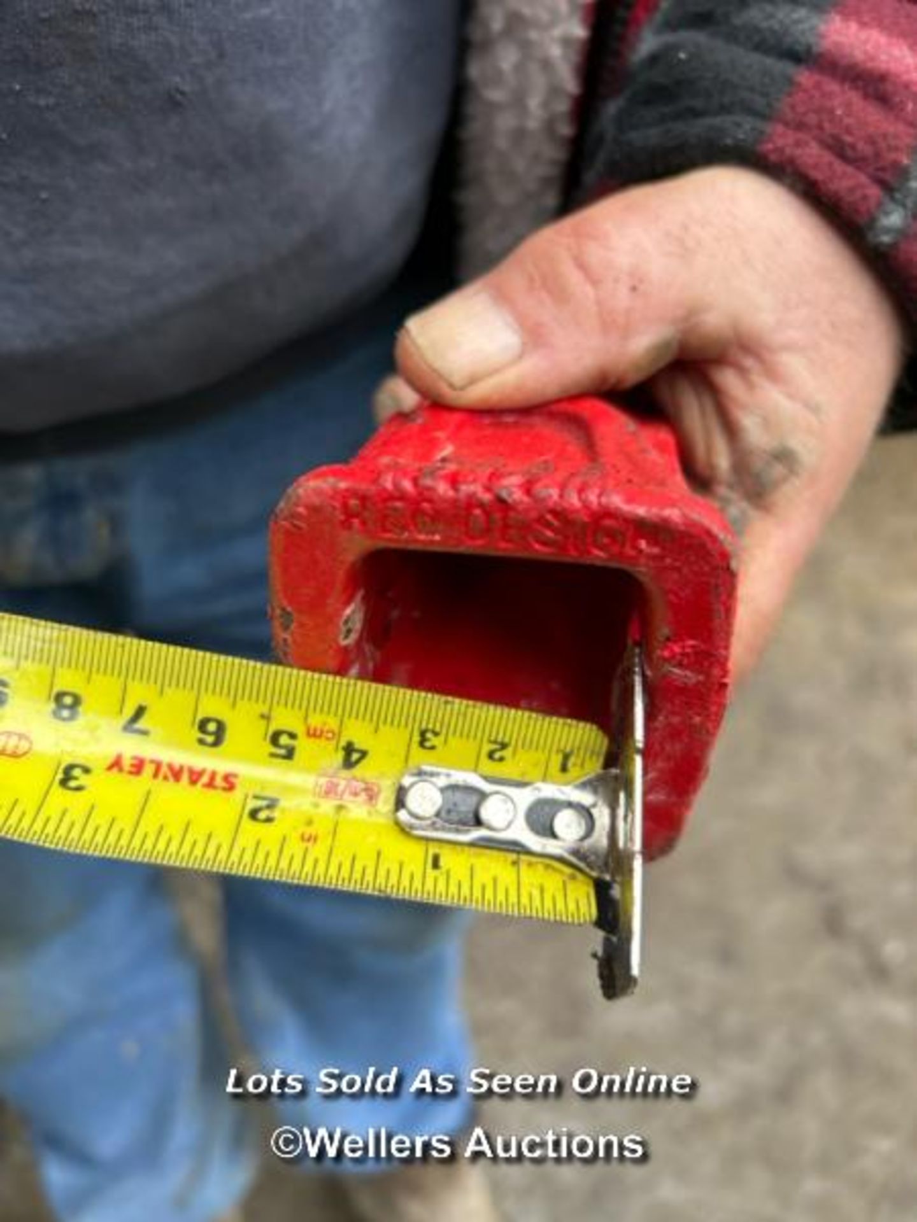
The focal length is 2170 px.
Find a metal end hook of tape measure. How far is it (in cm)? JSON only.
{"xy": [556, 826], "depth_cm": 30.9}
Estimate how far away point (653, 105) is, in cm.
32.2
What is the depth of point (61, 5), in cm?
29.8
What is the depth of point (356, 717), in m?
0.312
